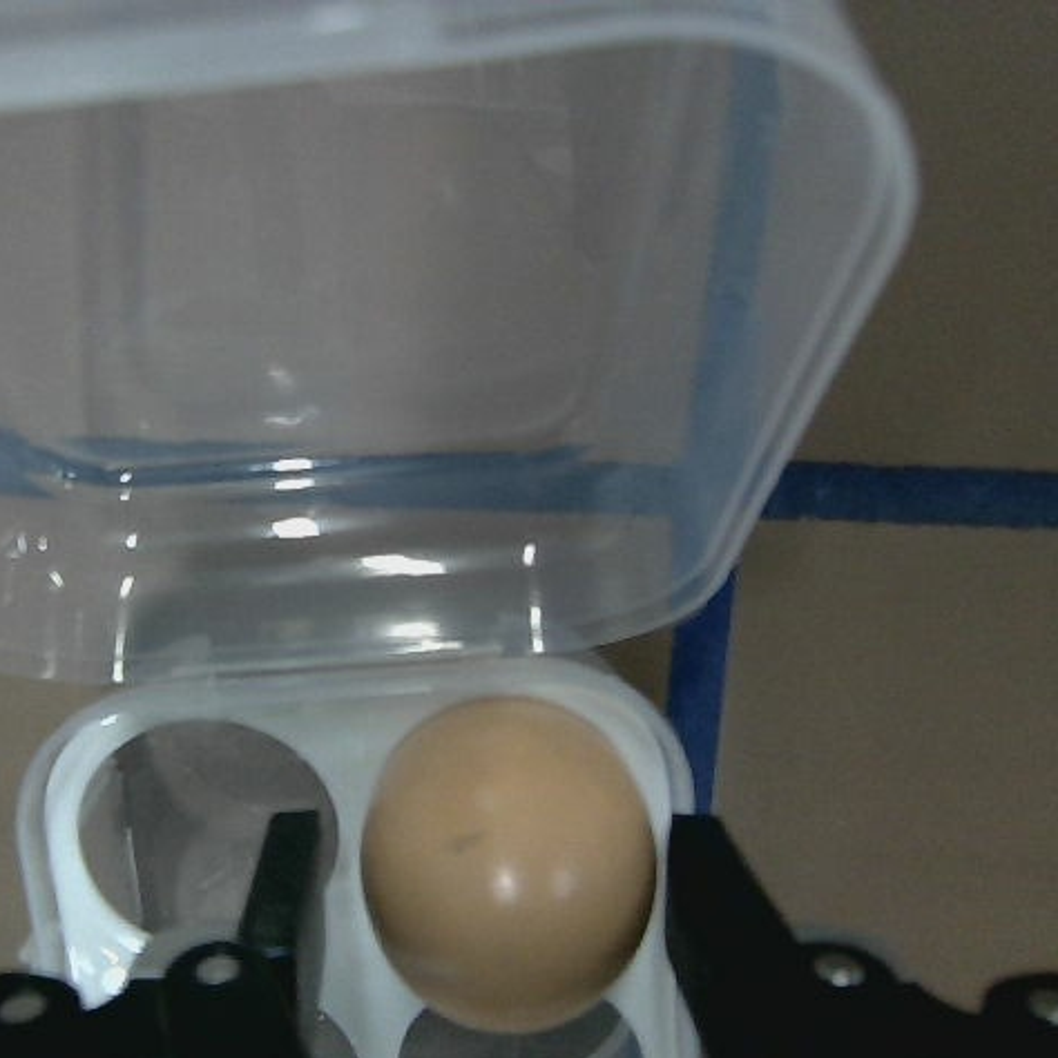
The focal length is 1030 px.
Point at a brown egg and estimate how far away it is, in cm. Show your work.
Position in the image: (507, 842)
Endpoints: (362, 864), (652, 864)
Apparent size = 652 - 362 = 290 px
Real size ~ 3.8 cm
Distance from the camera = focal length * real size / apparent size = 1030 * 3.8 / 290 = 13.5 cm
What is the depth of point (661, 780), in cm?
15.1
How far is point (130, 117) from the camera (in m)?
0.169
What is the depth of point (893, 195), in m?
0.169
